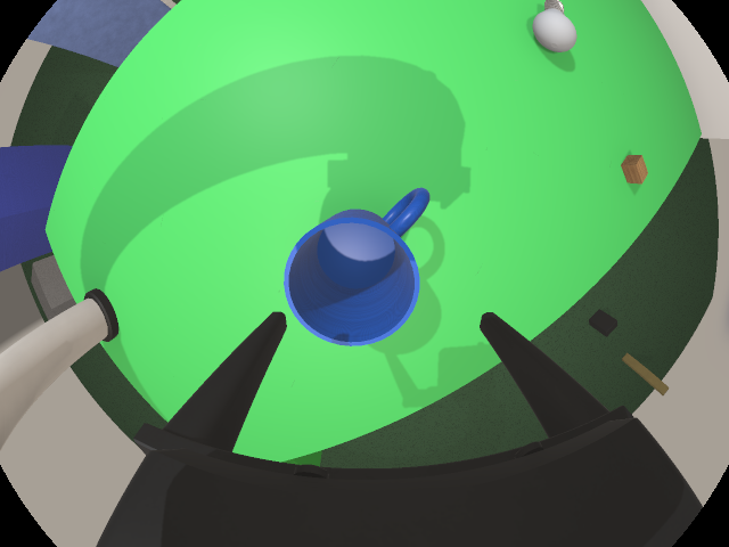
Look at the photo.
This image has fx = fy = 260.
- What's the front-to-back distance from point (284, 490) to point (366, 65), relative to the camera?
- 16.5 cm
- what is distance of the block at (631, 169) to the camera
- 18.6 cm
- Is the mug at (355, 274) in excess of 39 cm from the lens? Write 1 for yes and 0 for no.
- 0
